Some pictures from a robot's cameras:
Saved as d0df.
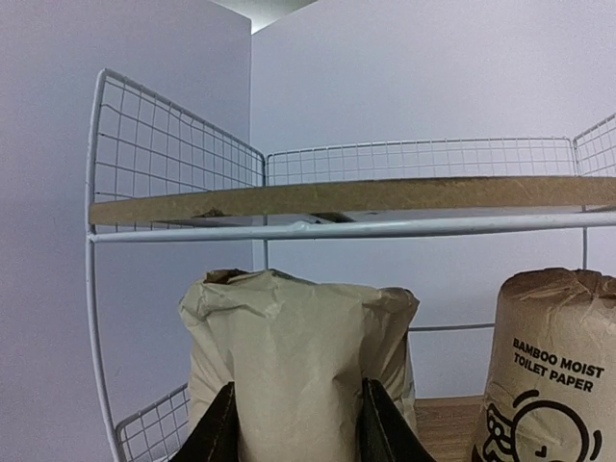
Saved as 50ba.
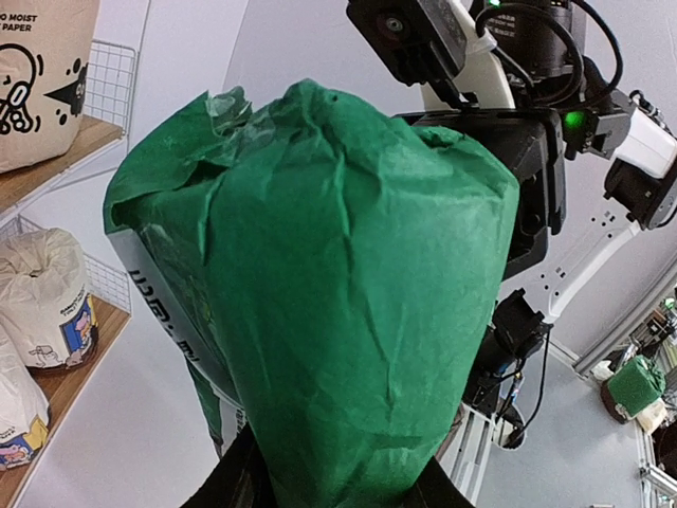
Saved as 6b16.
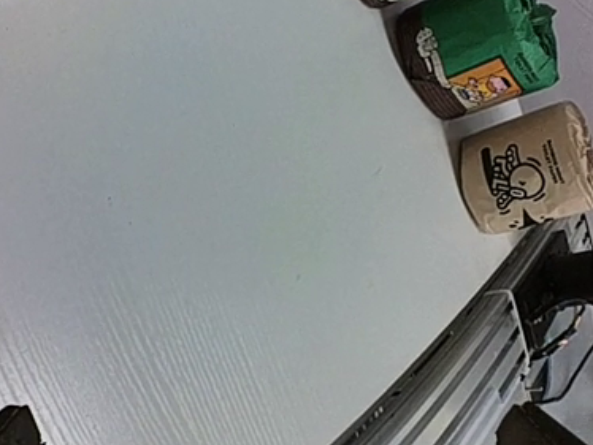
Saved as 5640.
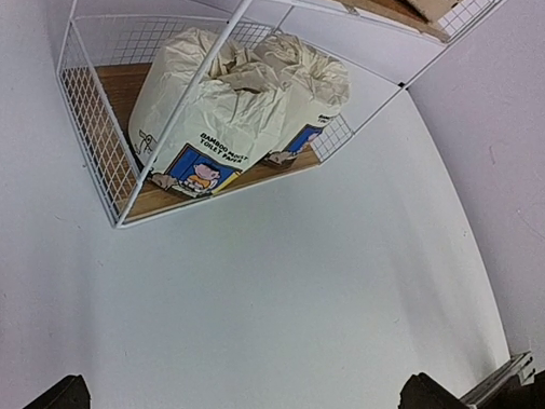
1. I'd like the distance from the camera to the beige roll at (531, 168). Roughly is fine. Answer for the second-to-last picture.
454 millimetres.
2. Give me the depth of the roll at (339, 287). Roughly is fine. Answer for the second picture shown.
46 millimetres.
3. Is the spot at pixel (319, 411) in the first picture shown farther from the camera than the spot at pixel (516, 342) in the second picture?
No.
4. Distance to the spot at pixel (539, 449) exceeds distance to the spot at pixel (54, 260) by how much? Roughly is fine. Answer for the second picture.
163 millimetres.
